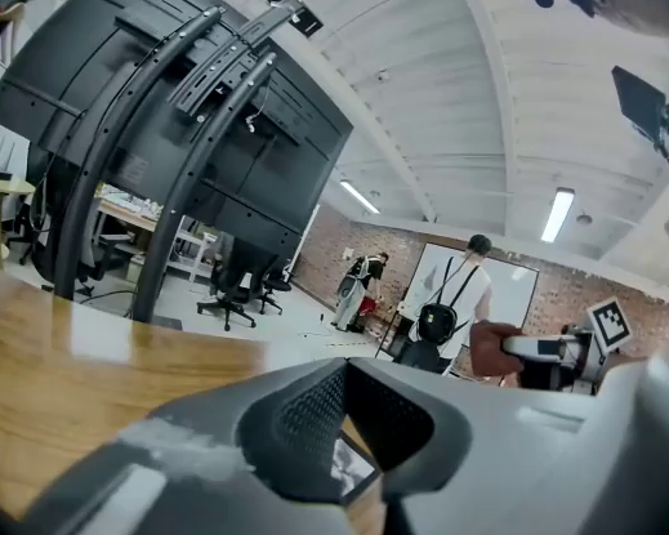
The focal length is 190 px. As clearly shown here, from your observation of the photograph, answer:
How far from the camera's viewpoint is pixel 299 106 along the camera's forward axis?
0.495 m

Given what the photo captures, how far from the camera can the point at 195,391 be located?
0.271 metres

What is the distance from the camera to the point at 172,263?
234.4 centimetres

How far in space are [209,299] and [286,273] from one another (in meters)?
1.518

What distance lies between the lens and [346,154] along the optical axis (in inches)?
118.03

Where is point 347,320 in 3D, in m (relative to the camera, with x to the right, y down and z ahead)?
(0.230, 0.952, 3.443)

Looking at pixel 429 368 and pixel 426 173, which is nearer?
pixel 429 368

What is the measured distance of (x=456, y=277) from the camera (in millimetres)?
1251

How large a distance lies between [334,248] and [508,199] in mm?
3952

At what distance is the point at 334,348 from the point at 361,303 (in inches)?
52.37

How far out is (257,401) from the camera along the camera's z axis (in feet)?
0.211

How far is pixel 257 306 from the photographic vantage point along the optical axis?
2847mm

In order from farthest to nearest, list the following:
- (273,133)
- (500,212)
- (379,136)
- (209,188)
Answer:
(500,212)
(379,136)
(273,133)
(209,188)

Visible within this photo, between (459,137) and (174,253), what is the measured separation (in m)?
4.094

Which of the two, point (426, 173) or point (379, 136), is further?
point (426, 173)

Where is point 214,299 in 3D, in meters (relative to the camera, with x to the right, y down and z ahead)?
(-1.387, 0.382, 2.058)

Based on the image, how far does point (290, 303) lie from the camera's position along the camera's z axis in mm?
3787

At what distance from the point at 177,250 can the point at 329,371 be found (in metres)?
3.788

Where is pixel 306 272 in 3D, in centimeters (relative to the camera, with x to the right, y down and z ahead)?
(-80.1, 15.0, 547.8)

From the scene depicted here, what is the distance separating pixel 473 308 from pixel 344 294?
2391mm

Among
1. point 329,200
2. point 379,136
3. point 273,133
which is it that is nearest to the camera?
point 273,133

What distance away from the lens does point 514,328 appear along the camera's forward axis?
0.666 feet

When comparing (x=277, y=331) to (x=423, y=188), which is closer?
(x=277, y=331)
